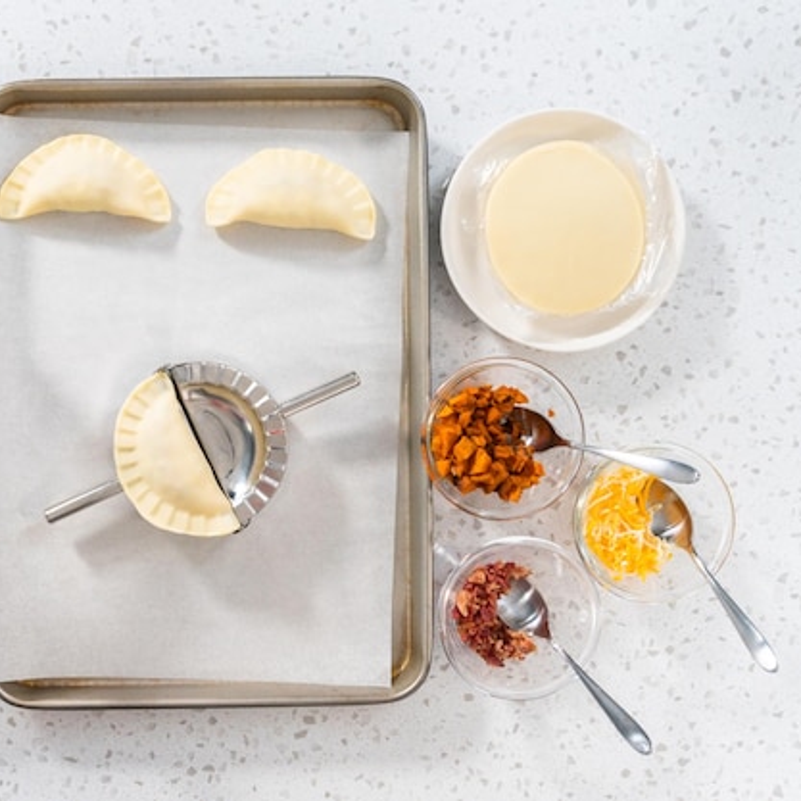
1. Can you estimate how long the metal spoon at pixel (680, 536) is?
0.16 metres
2. How wide should I open the fingers to get around the white plate at pixel (475, 241)?
0.18 metres
3. depth of the white parchment paper at pixel (141, 327)
1.20 metres
4. How far would I have to move to get from the stainless steel tray at pixel (417, 360) to the white plate at pixel (475, 241) in a straight line?
0.10 metres
